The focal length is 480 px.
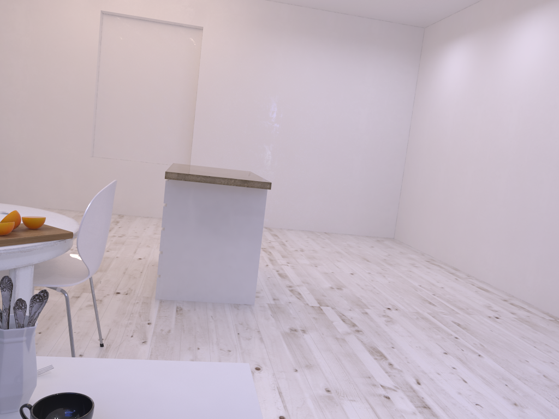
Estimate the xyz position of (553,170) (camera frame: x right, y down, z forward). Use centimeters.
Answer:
(227, -32, 401)

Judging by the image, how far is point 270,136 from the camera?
643 centimetres

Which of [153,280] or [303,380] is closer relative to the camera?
[303,380]

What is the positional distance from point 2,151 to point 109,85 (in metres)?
1.52

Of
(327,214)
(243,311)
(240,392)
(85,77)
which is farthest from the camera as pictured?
(327,214)

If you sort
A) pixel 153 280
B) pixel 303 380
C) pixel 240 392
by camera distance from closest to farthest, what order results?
pixel 240 392 < pixel 303 380 < pixel 153 280

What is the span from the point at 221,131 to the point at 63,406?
5.79m

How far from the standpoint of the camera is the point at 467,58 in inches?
215

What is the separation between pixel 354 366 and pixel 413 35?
5379 mm

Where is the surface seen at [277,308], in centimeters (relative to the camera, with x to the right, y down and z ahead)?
(-1, 66, 325)

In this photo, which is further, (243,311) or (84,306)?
(243,311)

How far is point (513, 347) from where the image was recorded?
302cm

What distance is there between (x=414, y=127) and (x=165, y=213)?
453cm

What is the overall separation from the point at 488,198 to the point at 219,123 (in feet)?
11.0

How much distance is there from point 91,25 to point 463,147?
15.1 feet

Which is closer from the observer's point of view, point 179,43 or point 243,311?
point 243,311

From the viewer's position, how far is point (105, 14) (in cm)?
600

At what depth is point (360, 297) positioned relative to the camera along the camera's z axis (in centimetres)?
374

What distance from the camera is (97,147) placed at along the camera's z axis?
620 cm

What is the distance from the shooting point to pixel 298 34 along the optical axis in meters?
6.31

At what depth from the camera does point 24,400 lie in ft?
2.36

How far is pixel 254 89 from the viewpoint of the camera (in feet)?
20.7

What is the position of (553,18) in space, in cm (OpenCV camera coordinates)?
(237, -165, 418)
